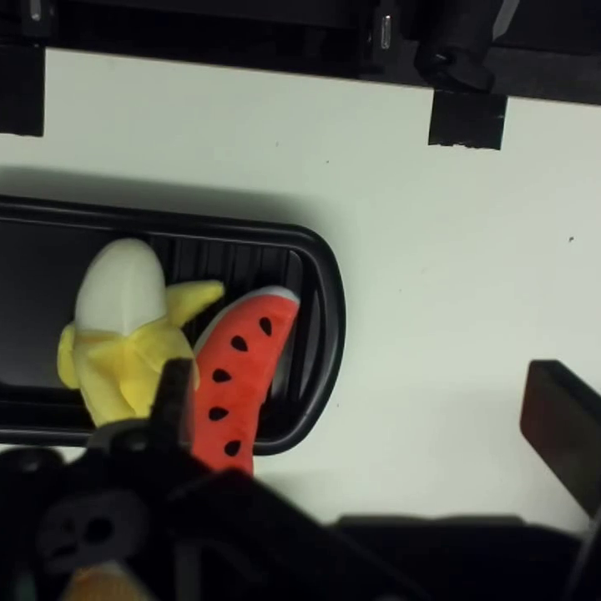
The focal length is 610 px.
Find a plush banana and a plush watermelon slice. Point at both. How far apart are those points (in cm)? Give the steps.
Plush banana: pixel (122, 336), depth ≈ 34.6 cm
Plush watermelon slice: pixel (244, 336), depth ≈ 36.3 cm
Offset across the image ≈ 7.0 cm
Depth offset = 36.3 − 34.6 = 1.7 cm
Straight-line distance = √(offset across the image² + depth offset²) = √(7.0² + 1.7²) = 7.2 cm
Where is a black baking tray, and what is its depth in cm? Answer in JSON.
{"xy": [14, 244], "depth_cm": 37.6}
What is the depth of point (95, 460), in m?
0.115
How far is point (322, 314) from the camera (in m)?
0.386
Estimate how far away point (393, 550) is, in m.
0.088
